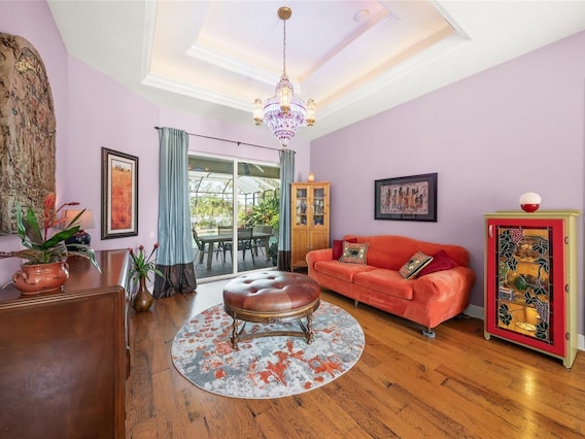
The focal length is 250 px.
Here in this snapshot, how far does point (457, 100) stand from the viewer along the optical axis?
3189 millimetres

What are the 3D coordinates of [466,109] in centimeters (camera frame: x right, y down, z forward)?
(219, -139, 312)

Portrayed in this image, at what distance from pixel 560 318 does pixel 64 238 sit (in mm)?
3591

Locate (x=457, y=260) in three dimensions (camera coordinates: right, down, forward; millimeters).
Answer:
(2056, 506, 3077)

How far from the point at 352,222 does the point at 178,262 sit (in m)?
3.13

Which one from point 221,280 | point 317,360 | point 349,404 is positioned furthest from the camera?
point 221,280

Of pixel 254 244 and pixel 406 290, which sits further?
pixel 254 244

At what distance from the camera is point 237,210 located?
4783 mm

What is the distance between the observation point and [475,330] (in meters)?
2.75

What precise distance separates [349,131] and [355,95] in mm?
1057

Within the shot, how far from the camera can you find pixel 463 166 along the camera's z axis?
10.4 feet

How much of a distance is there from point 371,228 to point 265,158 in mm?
2490

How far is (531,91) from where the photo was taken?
2632 millimetres

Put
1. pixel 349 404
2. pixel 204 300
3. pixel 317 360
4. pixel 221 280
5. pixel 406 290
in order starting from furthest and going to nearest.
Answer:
pixel 221 280 → pixel 204 300 → pixel 406 290 → pixel 317 360 → pixel 349 404

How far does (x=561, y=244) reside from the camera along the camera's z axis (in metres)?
2.13

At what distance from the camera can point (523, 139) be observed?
2692 mm

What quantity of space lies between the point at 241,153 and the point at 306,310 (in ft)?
11.1

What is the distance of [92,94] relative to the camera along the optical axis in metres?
2.77

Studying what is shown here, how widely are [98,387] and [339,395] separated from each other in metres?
1.48

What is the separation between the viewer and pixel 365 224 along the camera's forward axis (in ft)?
14.6

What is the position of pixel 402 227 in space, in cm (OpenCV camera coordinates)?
(172, 12, 388)

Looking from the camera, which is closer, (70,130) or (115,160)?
(70,130)
